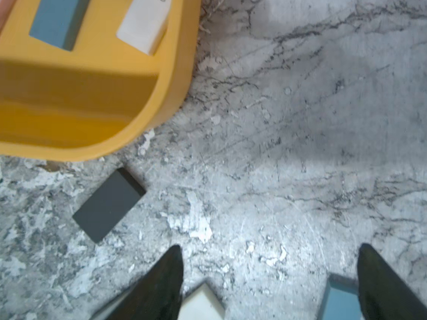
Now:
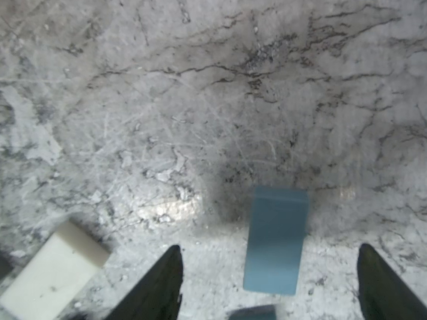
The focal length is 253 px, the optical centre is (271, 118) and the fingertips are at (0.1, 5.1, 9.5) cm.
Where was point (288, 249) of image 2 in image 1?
out of view
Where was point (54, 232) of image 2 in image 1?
[197, 289]
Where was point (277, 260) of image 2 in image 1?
out of view
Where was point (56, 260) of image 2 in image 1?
[197, 309]
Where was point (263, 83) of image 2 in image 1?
[343, 214]
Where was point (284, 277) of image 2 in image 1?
out of view
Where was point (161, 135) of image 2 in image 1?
[275, 235]
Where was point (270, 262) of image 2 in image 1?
out of view
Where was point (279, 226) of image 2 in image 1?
[344, 312]
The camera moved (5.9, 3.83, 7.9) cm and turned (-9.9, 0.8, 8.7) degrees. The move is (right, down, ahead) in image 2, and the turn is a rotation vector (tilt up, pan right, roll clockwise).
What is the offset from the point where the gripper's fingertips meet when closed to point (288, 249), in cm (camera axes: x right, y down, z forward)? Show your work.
Same point in image 1: out of view, so can't triangulate
Depth by eye ≈ 11.2 cm
Right of the camera ≈ 0.7 cm
Down from the camera ≈ 5.4 cm
From the fingertips = (right, down, depth) - fingertips = (0.7, 5.4, 11.2) - (0.1, 5.1, 9.5) = (0.6, 0.3, 1.7) cm
Between the fingers? maybe
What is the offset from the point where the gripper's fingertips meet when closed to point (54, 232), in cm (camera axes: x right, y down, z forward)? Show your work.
Same point in image 1: (197, 289)
Lens distortion: small
Corrected for the turn = (197, 289) rotated by (9.9, -0.8, -8.7) degrees = (222, 240)
Shift in x = 222 - 54 = 168 px
Pixels from centre = 222 - 271 = -49 px
Depth = (focal length · move right - pixels from centre · move ahead) / shift = (253 · 5.9 - (-49) · 7.9) / 168 = (1492.7 - (-387.1)) / 168 = 1879.8 / 168 = 11.2 cm
Right of the camera ≈ -9.6 cm
Down from the camera ≈ 4.7 cm
From the fingertips = (right, down, depth) - fingertips = (-9.6, 4.7, 11.2) - (0.1, 5.1, 9.5) = (-9.7, -0.4, 1.7) cm
Between the fingers? no
